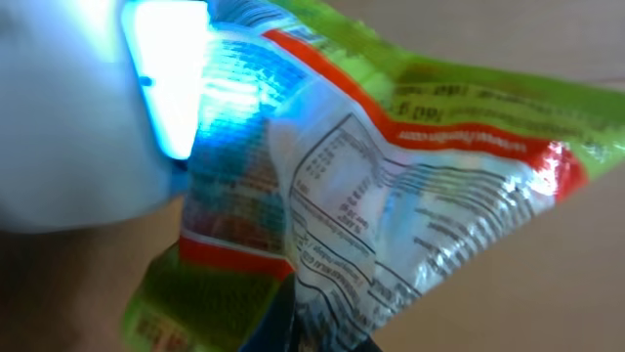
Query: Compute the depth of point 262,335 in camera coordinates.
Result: 0.060 m
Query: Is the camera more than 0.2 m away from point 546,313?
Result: yes
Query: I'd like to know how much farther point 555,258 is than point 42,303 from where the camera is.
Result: 0.157 m
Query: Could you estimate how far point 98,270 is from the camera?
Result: 0.165 m
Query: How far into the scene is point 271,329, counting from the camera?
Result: 0.062 m
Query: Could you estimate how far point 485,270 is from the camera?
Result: 0.314 m
